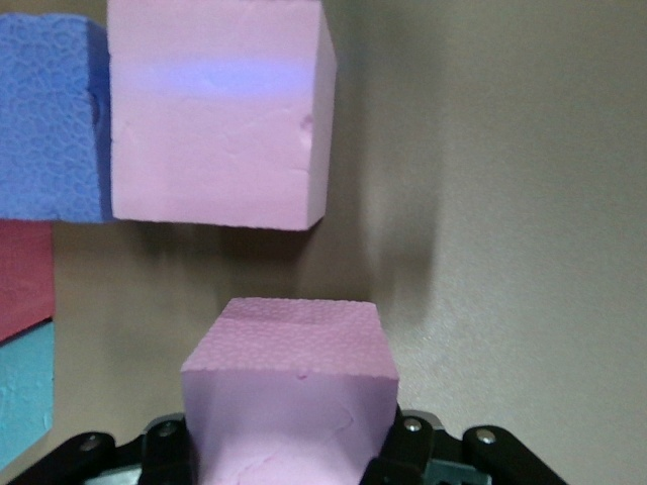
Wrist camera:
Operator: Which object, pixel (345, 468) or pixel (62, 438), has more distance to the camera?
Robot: I'd go with pixel (62, 438).
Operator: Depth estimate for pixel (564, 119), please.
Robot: It's about 155 millimetres away.
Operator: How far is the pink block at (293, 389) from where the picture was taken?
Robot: Maybe 109 millimetres.
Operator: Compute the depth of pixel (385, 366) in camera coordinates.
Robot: About 115 millimetres.
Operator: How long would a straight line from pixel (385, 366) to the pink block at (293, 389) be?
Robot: Approximately 28 millimetres.
